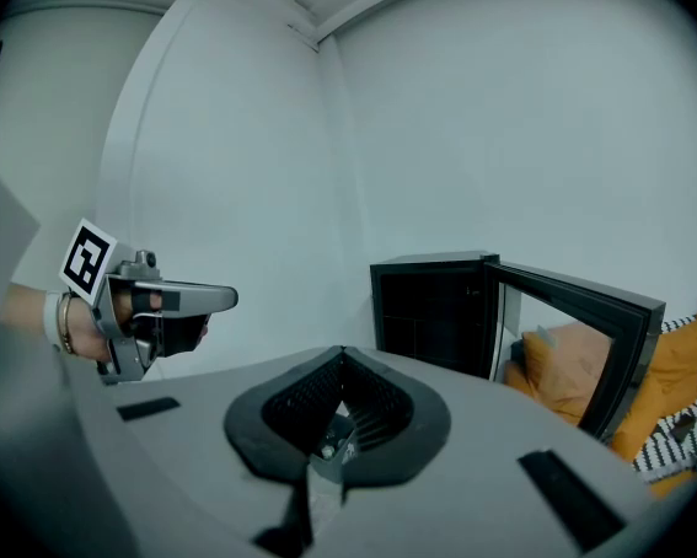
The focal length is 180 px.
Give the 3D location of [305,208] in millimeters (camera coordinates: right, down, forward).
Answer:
(-206, -335, 831)

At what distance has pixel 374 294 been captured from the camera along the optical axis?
633mm

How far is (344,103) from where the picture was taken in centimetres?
83.0

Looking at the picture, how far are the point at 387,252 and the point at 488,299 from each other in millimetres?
590

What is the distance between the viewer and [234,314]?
588mm

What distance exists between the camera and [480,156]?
23.15 inches

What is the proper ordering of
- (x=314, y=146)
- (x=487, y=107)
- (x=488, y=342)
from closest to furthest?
1. (x=488, y=342)
2. (x=487, y=107)
3. (x=314, y=146)

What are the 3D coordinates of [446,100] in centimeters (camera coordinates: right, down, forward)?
(46.7, -81.8, 57.5)

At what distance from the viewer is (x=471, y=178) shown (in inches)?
25.05

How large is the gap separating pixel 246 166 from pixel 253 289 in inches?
18.74

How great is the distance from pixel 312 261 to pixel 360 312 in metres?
0.40

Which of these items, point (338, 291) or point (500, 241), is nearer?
point (500, 241)

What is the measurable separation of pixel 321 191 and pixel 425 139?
1.915ft

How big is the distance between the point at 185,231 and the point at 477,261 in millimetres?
843

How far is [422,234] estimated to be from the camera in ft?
2.68

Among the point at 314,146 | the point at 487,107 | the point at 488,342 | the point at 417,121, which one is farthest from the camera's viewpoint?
the point at 314,146

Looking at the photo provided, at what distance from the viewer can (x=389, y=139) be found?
0.78 metres

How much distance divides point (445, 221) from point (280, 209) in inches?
28.45

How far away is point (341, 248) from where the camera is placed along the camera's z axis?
103.3cm

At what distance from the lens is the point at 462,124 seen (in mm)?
580

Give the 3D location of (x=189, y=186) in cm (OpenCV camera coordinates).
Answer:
(-50.5, -28.1, 43.5)

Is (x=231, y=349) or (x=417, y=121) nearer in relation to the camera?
(x=231, y=349)

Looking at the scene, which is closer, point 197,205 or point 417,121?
point 197,205
